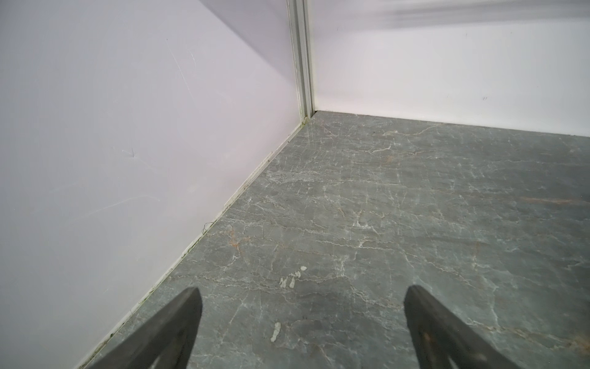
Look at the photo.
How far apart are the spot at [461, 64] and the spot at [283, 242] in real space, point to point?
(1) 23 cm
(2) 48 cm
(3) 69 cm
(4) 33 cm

2

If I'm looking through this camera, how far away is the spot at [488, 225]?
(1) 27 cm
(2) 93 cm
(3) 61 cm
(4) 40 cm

1

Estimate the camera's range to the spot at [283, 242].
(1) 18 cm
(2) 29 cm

2

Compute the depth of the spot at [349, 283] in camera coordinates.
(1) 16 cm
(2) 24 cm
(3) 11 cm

2

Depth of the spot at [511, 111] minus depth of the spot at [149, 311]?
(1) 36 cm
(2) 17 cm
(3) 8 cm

2

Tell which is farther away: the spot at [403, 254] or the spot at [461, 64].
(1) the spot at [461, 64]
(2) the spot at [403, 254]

1

